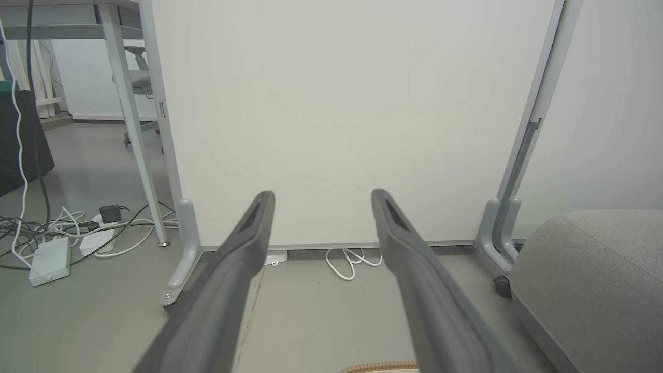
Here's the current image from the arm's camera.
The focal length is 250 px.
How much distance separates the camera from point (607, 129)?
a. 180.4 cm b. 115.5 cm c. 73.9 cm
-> c. 73.9 cm
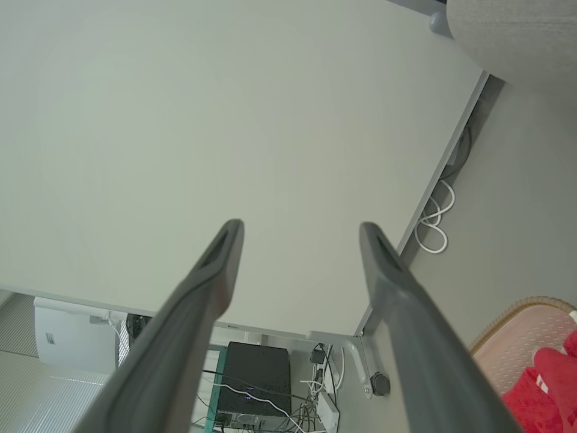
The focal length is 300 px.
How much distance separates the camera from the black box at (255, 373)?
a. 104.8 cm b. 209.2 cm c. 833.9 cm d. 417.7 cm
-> b. 209.2 cm
